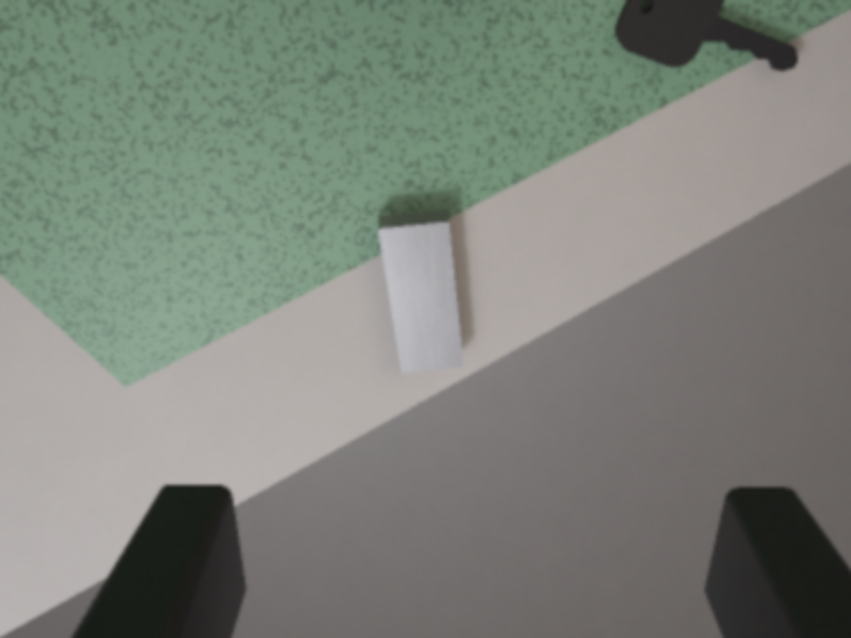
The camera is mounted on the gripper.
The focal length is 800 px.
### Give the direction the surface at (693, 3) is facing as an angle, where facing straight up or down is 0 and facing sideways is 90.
0°

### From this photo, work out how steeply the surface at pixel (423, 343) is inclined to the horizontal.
0°

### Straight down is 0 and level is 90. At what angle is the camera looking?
36°

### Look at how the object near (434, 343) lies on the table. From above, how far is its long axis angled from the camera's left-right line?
84°

